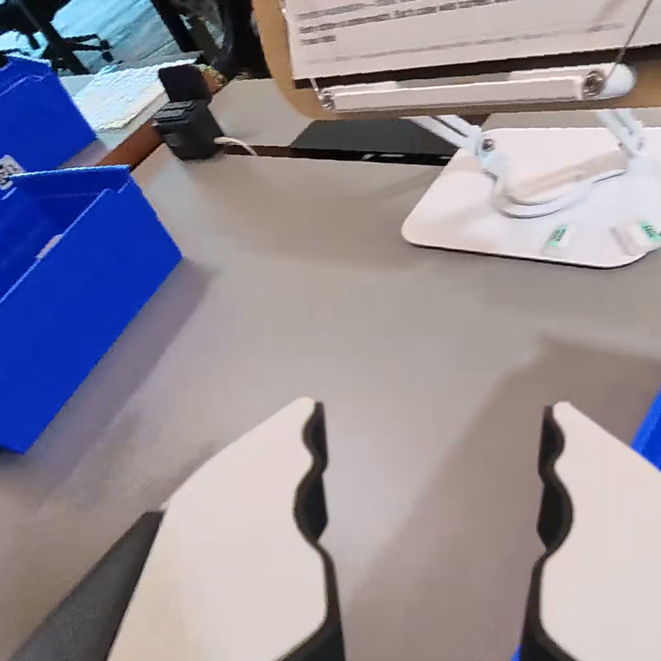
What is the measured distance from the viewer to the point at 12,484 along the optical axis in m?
0.545

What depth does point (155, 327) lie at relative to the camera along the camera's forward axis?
2.032 ft

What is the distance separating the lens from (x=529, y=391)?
35.9 centimetres

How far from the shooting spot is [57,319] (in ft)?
1.914

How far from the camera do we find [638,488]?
0.287ft

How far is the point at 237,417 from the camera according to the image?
1.549 ft

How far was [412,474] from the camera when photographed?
35.5cm

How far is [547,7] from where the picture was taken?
0.320m

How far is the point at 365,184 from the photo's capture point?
2.083 feet
